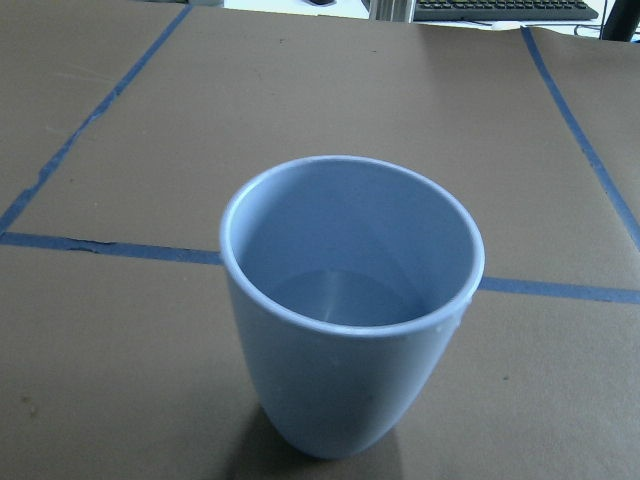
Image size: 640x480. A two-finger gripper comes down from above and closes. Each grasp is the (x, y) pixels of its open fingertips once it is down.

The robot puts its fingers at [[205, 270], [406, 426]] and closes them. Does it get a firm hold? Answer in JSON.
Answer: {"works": true}

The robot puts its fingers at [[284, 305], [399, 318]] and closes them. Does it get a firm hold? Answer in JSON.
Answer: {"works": false, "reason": "too_narrow"}

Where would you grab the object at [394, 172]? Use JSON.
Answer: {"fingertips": [[216, 271], [474, 309]]}

